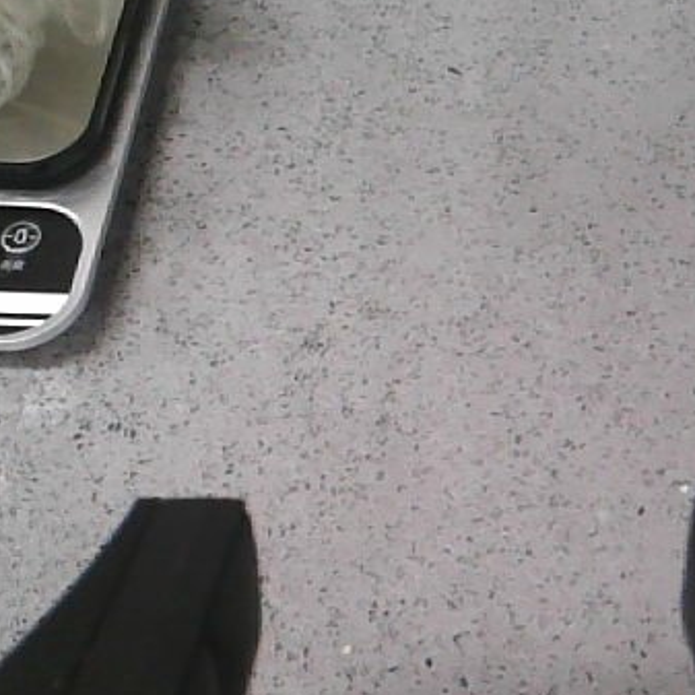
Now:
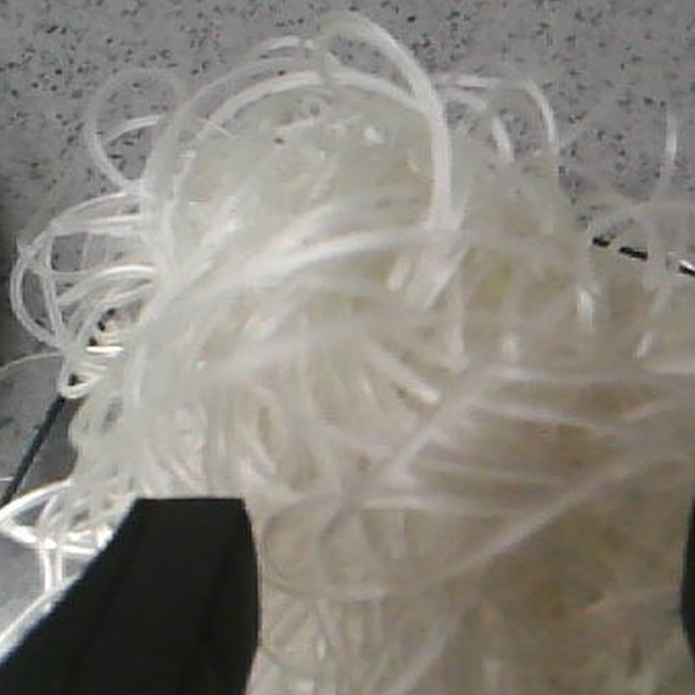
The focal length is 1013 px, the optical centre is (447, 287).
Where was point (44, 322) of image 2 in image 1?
out of view
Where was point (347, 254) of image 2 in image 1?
out of view
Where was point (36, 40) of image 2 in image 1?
out of view
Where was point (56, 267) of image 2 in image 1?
out of view
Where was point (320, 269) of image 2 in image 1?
out of view
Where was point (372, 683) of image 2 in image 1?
out of view
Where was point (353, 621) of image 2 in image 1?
out of view
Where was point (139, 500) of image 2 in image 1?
on the gripper
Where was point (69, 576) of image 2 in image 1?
out of view
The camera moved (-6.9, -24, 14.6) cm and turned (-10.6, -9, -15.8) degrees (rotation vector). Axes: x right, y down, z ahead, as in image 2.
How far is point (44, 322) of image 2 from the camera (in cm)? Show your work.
In image 1: out of view, so can't triangulate
Depth ~ 24.9 cm
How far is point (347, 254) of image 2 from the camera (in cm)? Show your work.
In image 1: out of view, so can't triangulate
Depth ~ 14.8 cm
